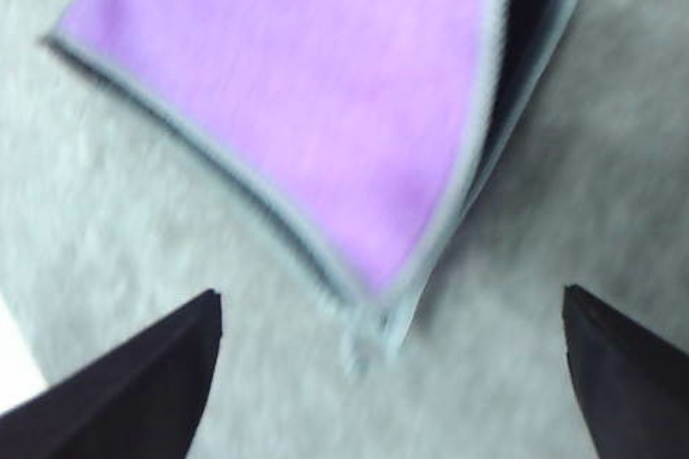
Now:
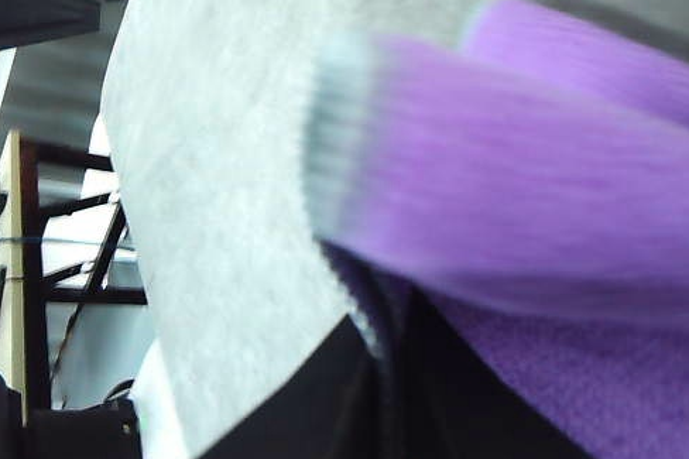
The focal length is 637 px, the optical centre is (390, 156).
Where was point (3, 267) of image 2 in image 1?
out of view
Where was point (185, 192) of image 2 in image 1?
out of view
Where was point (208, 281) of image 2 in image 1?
out of view
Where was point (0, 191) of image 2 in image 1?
out of view
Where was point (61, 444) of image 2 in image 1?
out of view
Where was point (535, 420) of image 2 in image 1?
on the gripper
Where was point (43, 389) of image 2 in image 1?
out of view
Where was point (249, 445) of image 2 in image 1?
on the gripper
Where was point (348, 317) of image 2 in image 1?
on the gripper
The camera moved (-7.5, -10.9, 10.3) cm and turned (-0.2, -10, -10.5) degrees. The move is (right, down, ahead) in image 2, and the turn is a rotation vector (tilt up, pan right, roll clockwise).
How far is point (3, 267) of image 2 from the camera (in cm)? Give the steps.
In image 1: out of view, so can't triangulate
Estimated depth ≈ 91.9 cm
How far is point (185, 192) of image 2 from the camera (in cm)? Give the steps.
In image 1: out of view, so can't triangulate
Estimated depth ≈ 41.2 cm
